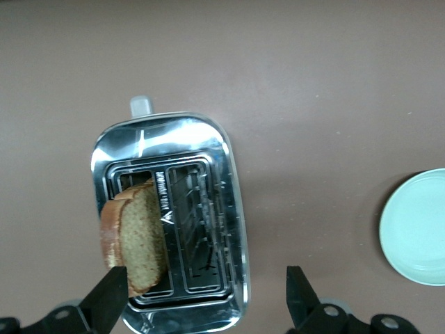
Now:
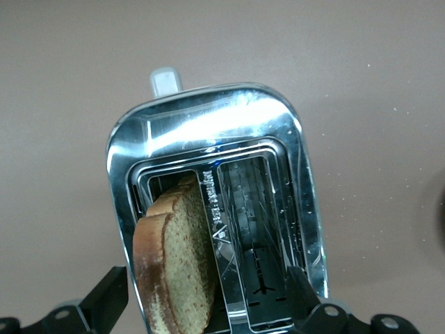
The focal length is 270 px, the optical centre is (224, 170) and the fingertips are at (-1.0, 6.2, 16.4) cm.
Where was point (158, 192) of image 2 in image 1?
[128, 185]
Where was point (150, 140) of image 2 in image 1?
[121, 148]
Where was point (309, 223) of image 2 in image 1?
[229, 214]
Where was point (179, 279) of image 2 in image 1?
[132, 244]
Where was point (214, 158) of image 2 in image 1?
[165, 163]
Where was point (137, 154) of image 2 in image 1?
[112, 157]
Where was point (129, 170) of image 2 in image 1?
[106, 168]
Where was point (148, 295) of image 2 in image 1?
[107, 249]
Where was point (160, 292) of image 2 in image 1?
[114, 248]
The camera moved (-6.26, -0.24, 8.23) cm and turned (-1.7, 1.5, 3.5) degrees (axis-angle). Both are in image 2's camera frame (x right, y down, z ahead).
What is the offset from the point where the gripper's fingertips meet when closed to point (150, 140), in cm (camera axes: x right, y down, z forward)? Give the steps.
In image 1: (121, 148)
Lens distortion: small
Without the rotation = (121, 148) rotated by (1.7, -1.5, -3.5) degrees = (111, 146)
Parallax in x = 111 − 150 = -39 px
Pixels from centre = 111 − 224 = -113 px
Depth = (focal length × move right − pixels from centre × move ahead) / parallax = (270 × (-6.26) − (-113) × 8.23) / (-39) = (-1690.2 − (-929.99)) / (-39) = -760.21 / (-39) = 19.5 cm
Right of the camera = (x − centre x) × depth / focal length = (150 − 224) × 19.5 / 270 = -5.3 cm
Down from the camera = (y − centre y) × depth / focal length = (140 − 170) × 19.5 / 270 = -2.2 cm
From the fingertips = (right, down, depth) − fingertips = (-5.3, -2.2, 19.5) − (-1.0, 6.2, 16.4) = (-4.3, -8.4, 3.1) cm
Between the fingers? no
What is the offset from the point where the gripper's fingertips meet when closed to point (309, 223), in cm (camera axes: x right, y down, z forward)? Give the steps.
In image 1: (229, 214)
Lens distortion: small
Without the rotation = (229, 214) rotated by (1.7, -1.5, -3.5) degrees = (224, 206)
Parallax in x = 224 − 309 = -85 px
Pixels from centre = 224 − 224 = 0 px
Depth = (focal length × move right − pixels from centre × move ahead) / parallax = (270 × (-6.26) − 0 × 8.23) / (-85) = (-1690.2 − 0) / (-85) = -1690.2 / (-85) = 19.9 cm
Right of the camera = (x − centre x) × depth / focal length = (309 − 224) × 19.9 / 270 = 6.3 cm
Down from the camera = (y − centre y) × depth / focal length = (223 − 170) × 19.9 / 270 = 3.9 cm
From the fingertips = (right, down, depth) − fingertips = (6.3, 3.9, 19.9) − (-1.0, 6.2, 16.4) = (7.3, -2.3, 3.5) cm
Between the fingers? no
